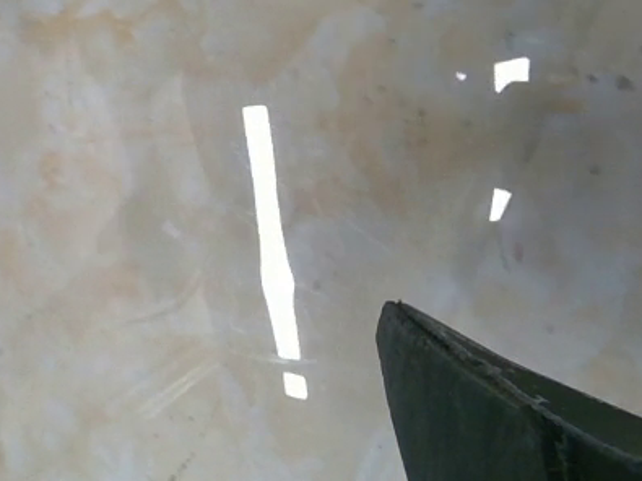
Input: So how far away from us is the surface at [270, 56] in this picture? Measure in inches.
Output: 7.5 in.
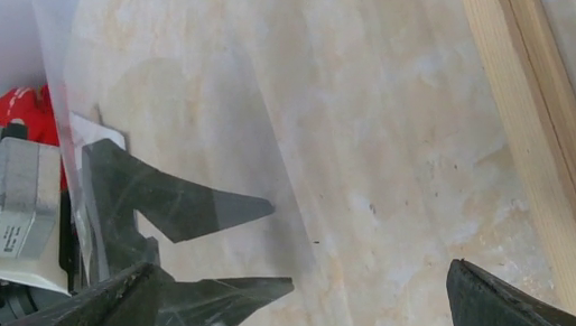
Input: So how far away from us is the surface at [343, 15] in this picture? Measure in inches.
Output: 10.7 in.
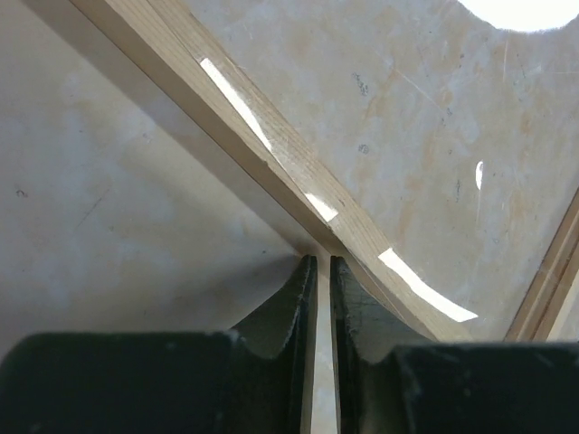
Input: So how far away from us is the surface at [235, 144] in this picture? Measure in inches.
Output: 4.8 in.
